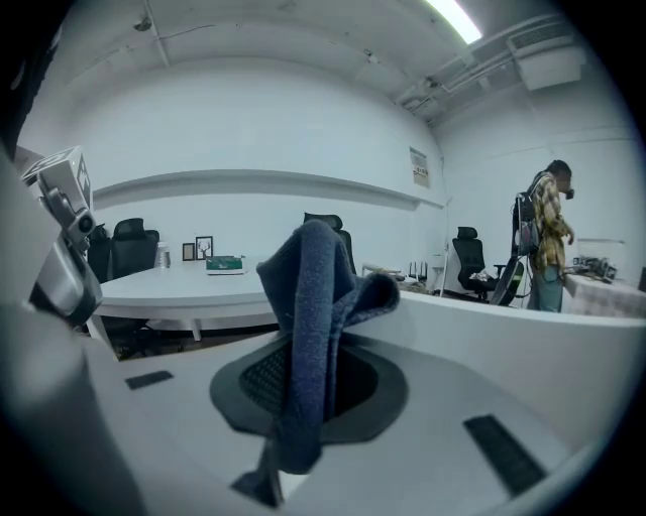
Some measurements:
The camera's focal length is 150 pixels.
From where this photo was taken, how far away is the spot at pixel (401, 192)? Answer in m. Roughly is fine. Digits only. 1.6
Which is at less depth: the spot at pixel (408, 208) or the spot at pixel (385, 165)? spot at pixel (385, 165)
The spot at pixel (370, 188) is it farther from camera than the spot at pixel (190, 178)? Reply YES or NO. YES.
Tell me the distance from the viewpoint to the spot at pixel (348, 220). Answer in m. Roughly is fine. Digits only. 1.5
